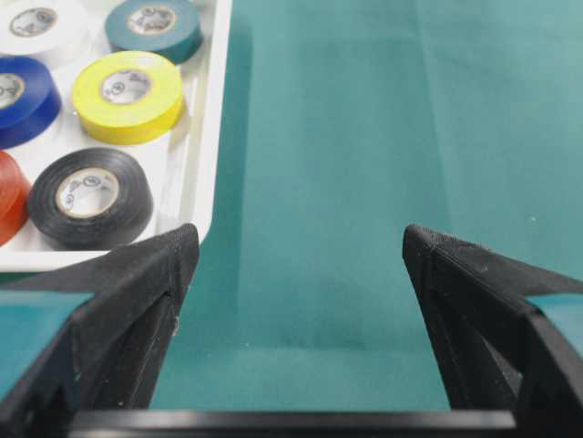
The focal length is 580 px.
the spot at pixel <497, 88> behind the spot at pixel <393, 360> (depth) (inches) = 4.5
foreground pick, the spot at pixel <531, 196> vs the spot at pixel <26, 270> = spot at pixel <26, 270>
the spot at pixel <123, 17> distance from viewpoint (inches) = 17.2
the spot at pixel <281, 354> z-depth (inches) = 12.2
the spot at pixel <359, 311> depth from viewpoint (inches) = 12.7
